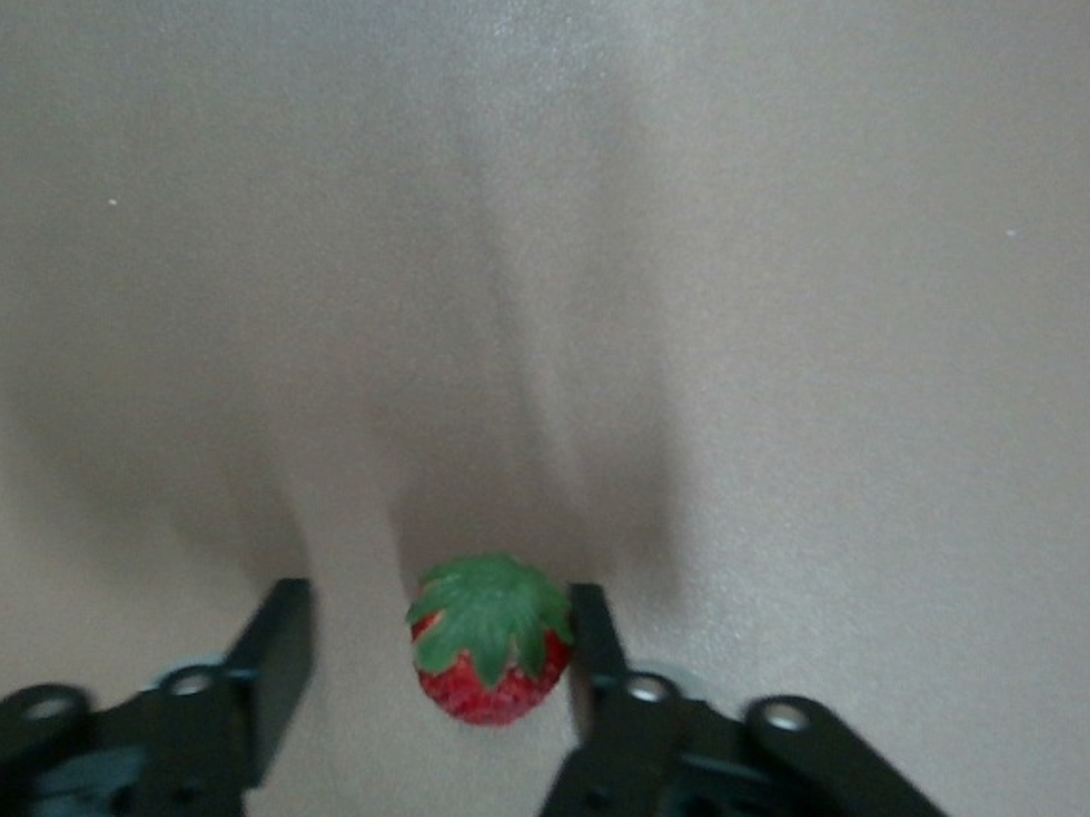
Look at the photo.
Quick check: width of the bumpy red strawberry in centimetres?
2.9 centimetres
